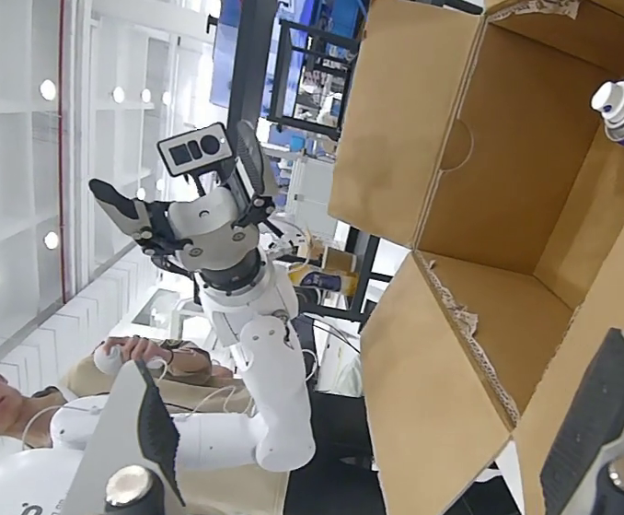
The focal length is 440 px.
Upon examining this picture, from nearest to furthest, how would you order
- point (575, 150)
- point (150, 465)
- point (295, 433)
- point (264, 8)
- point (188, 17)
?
point (150, 465) → point (575, 150) → point (295, 433) → point (264, 8) → point (188, 17)

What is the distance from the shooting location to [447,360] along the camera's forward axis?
31.0cm

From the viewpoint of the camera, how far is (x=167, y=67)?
5720 millimetres

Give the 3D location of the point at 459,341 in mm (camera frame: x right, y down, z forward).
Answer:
(103, 64, 308)

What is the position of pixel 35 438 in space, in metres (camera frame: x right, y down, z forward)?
(-0.677, 0.450, 1.152)

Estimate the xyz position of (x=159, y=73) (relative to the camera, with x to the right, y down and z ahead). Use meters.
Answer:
(-1.765, -2.073, 5.770)

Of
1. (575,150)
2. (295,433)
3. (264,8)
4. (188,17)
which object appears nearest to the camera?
(575,150)

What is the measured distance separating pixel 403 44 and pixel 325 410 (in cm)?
98.7

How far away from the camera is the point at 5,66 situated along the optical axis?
4750 mm

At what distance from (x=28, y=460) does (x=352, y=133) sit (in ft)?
1.696

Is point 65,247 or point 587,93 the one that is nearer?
point 587,93

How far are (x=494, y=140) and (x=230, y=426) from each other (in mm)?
546

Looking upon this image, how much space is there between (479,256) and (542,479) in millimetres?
466

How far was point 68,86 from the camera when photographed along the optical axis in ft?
16.994

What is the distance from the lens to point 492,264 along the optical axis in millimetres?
518

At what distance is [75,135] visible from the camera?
5337 millimetres

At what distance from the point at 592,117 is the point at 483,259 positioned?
19.6cm

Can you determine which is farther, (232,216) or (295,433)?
(295,433)

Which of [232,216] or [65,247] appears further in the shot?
[65,247]

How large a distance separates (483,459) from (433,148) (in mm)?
344

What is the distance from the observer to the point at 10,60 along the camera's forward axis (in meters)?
4.773

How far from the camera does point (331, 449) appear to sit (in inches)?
45.24

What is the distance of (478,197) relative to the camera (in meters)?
0.496
